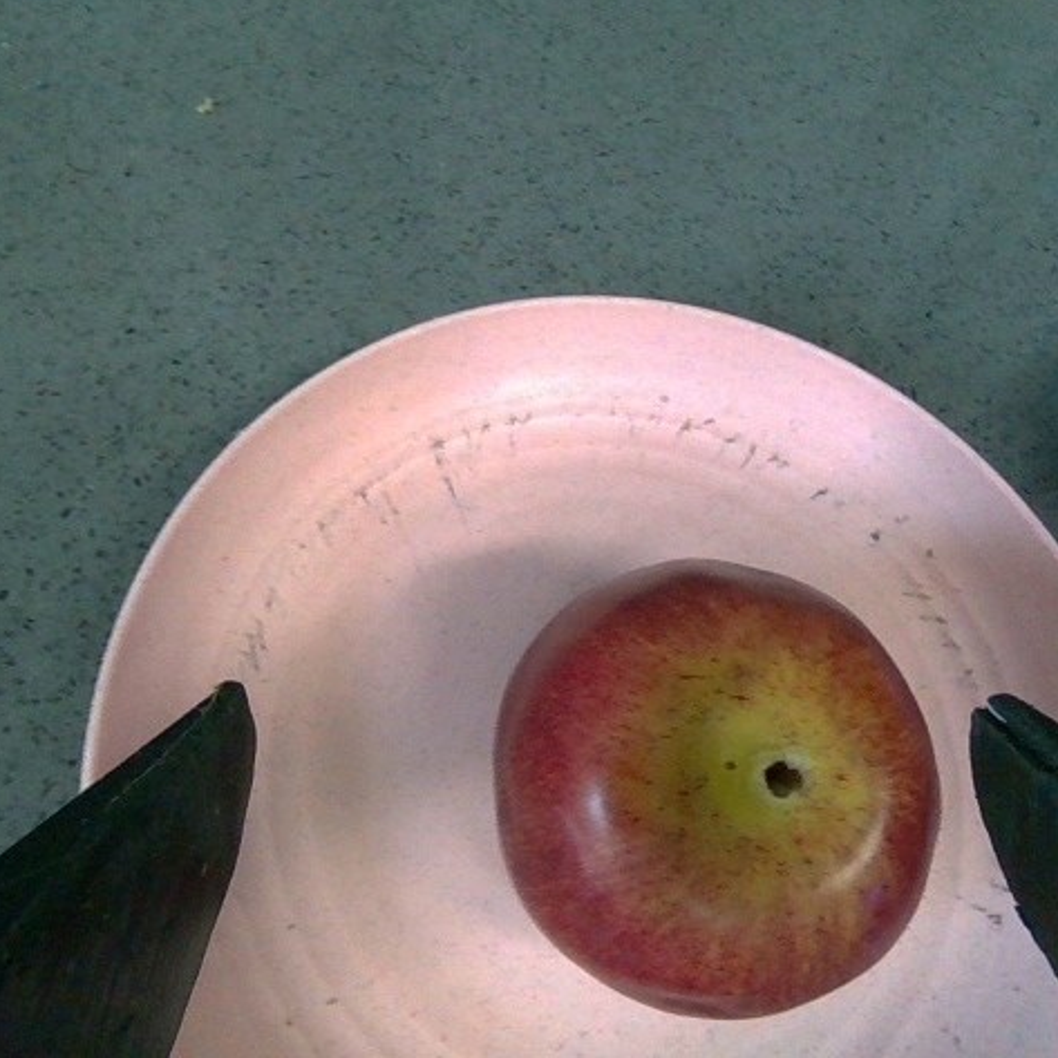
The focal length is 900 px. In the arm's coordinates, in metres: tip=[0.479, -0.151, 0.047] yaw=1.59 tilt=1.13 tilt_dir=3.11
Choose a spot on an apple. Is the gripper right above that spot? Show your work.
Apple: pixel (712, 783)
Spot straight below the gripper: (538, 839)
Offset right in the picture: about 0.023 m
Offset up in the picture: about 0.005 m
Picture right, in the arm's axes = (cos(yaw), sin(yaw)) = (cos(1.59), sin(1.59)) = (-0.019, 1.000)
Picture up, in the arm's axes = (-sin(yaw), cos(yaw)) = (-1.000, -0.019)
Move = offset right * picture right + offset up * picture up = 0.023 * (-0.019, 1.000) + 0.005 * (-1.000, -0.019) = (-0.005, 0.023) m
Goal = tip + move = (0.479, -0.151) + (-0.005, 0.023) = (0.474, -0.128) m
Length of the move = sqrt((-0.005)^2 + 0.023^2) = 0.024 m
Lined up (within 0.02 m)? 0.024 >= 0.02, so no
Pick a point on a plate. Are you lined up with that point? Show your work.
Plate: pixel (392, 544)
Spot straight below the gripper: (538, 839)
Offset right in the picture: about -0.030 m
Offset up in the picture: about 0.084 m
Picture right, in the arm's axes = (cos(yaw), sin(yaw)) = (cos(1.59), sin(1.59)) = (-0.019, 1.000)
Picture up, in the arm's axes = (-sin(yaw), cos(yaw)) = (-1.000, -0.019)
Move = offset right * picture right + offset up * picture up = -0.030 * (-0.019, 1.000) + 0.084 * (-1.000, -0.019) = (-0.083, -0.032) m
Goal = tip + move = (0.479, -0.151) + (-0.083, -0.032) = (0.396, -0.183) m
Length of the move = sqrt((-0.083)^2 + (-0.032)^2) = 0.089 m
Lined up (within 0.02 m)? 0.089 >= 0.02, so no
